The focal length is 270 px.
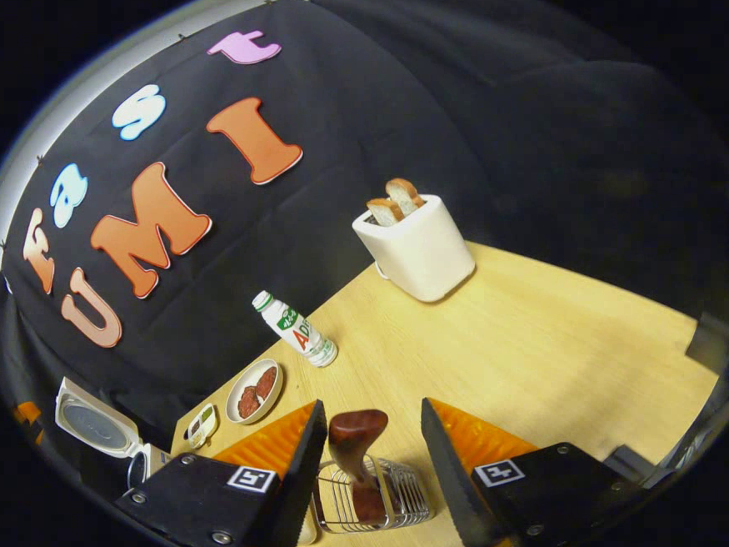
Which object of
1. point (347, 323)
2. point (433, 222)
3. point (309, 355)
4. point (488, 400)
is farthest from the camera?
point (347, 323)

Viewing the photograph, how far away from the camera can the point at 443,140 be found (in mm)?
742

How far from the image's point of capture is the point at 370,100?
0.64m

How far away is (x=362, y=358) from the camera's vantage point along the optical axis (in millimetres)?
437

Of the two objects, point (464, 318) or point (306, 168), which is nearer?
point (464, 318)

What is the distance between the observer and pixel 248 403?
50.2 centimetres

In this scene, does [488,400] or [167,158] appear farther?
[167,158]

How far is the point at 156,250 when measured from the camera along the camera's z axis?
592 mm

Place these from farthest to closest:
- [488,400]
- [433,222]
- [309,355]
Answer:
[309,355] → [433,222] → [488,400]

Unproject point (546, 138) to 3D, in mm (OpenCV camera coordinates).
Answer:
(471, -410, 495)

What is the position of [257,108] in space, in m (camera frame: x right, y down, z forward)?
(-0.293, -0.522, 0.565)

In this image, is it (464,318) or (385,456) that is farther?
(464,318)

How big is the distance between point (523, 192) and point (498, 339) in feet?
2.05

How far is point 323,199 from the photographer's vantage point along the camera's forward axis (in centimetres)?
71.7

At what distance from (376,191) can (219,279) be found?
1.770 feet

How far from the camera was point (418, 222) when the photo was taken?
365mm

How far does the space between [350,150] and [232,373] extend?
0.91 m

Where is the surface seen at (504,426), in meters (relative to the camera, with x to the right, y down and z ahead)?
(0.141, 0.171, 0.200)

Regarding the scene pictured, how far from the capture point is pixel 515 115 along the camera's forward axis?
515mm

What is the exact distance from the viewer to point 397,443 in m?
0.26

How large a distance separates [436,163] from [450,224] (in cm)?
50.2

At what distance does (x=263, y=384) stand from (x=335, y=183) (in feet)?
2.02

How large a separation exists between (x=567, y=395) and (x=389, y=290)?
1.427ft
